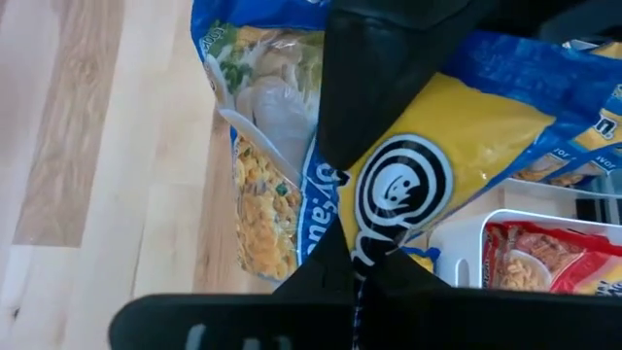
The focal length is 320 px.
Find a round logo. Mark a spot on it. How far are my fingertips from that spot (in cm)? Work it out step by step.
Where the fingertips would meet: at (344, 231), depth: about 10.9 cm
Round logo: at (404, 184), depth: about 7.3 cm
Ahead = object depth - fingertip depth = 7.3 - 10.9 = -3.6 cm
Right of the fingertips: about 1.1 cm
Down from the fingertips: about -1.7 cm
Distance = sqrt(ahead^2 + right^2 + down^2) = sqrt((-3.6)^2 + 1.1^2 + (-1.7)^2) = 4.1 cm
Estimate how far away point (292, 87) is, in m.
0.10
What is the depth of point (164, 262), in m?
0.26
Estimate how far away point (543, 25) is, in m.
0.09
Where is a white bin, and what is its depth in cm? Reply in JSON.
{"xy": [457, 237], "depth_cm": 26.2}
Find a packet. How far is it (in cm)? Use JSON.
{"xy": [556, 261], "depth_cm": 24.3}
